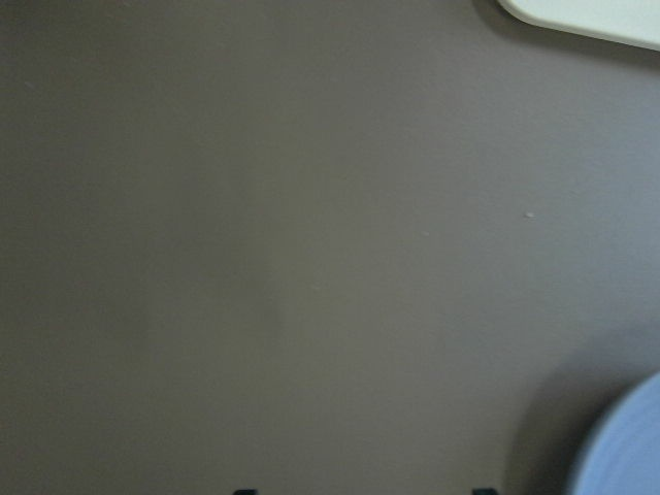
is the camera less than 0.1 meters away from the point at <638, 281>
Answer: no
is the camera less than 0.1 meters away from the point at <355, 166>
Answer: no
is the camera less than 0.5 meters away from the point at <254, 393>
Answer: yes
is the camera less than 0.1 meters away from the point at <40, 418>
Answer: no
